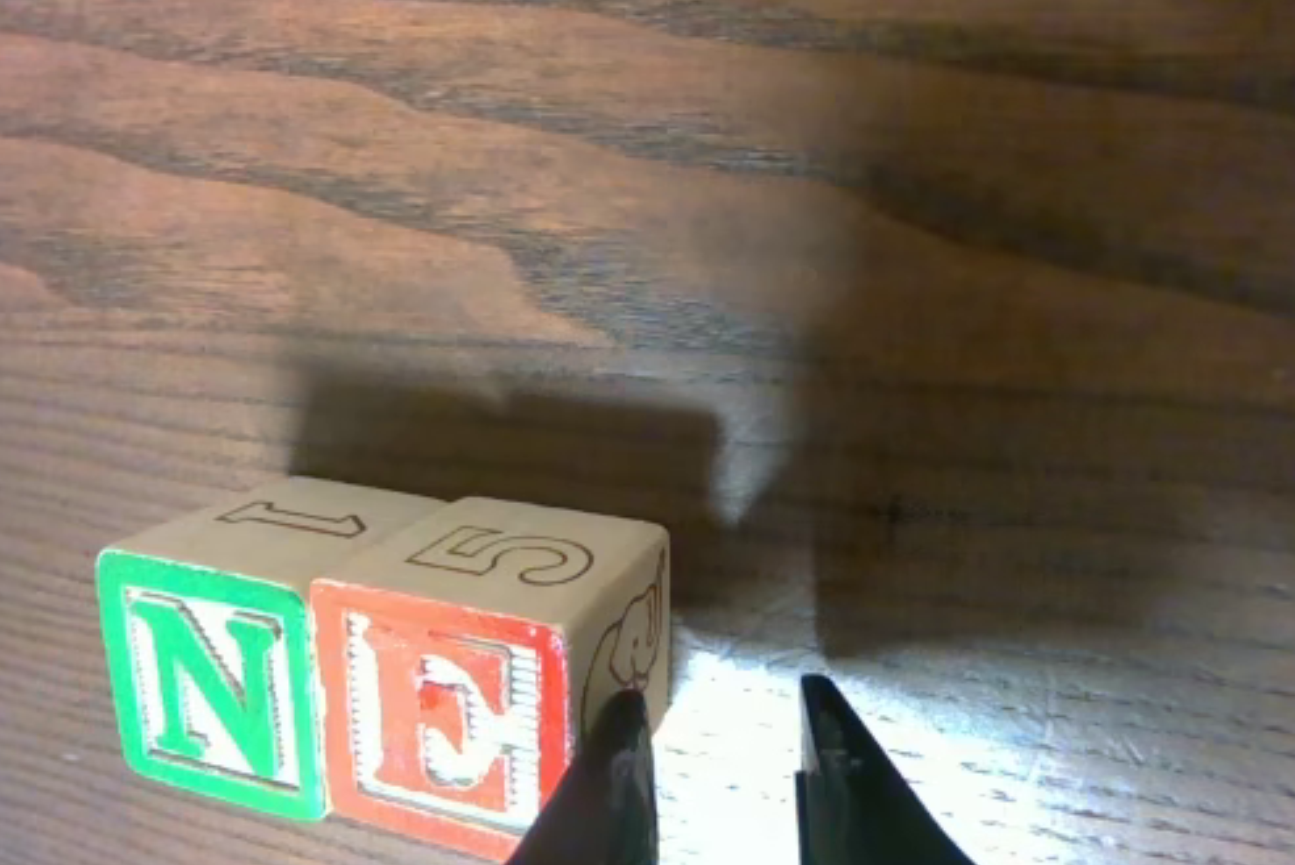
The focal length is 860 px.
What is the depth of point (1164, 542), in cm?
9.2
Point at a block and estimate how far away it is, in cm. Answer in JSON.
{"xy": [489, 621], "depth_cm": 8.4}
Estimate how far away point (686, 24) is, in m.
0.094
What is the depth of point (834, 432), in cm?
10.0
